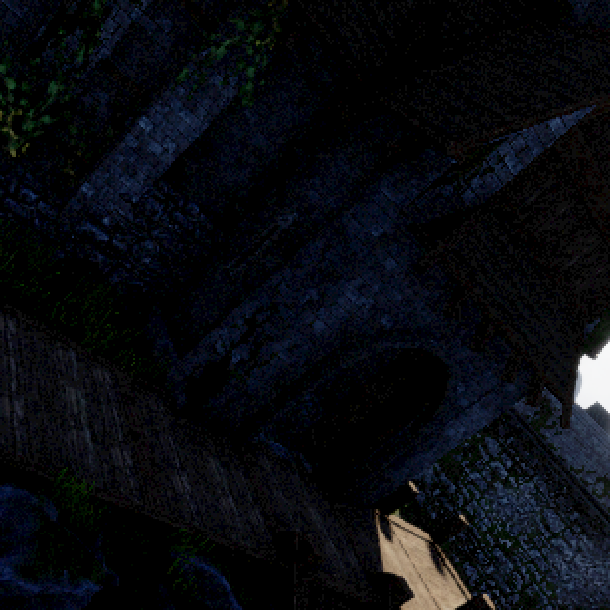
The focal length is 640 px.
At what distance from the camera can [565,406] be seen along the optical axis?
13.7 m

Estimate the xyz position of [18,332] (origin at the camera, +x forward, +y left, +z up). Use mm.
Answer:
(8228, 4009, -394)

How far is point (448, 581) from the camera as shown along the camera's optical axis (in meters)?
17.1

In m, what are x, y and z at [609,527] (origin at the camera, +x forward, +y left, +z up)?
(33.20, -13.73, -10.60)

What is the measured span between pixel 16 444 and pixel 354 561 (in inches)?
310

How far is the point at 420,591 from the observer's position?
1432 centimetres

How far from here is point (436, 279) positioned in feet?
37.0

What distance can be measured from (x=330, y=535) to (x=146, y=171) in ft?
25.1

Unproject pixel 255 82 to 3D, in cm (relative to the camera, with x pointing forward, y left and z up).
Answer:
(1103, 96, 377)

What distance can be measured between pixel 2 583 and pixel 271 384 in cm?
655

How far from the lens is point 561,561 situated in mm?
33858

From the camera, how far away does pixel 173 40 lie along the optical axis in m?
10.0

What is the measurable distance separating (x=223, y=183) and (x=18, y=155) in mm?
3780

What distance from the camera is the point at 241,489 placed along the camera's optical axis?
1056 centimetres

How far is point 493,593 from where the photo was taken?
34.6m

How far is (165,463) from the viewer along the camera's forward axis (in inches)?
357

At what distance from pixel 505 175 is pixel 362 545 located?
7.71m
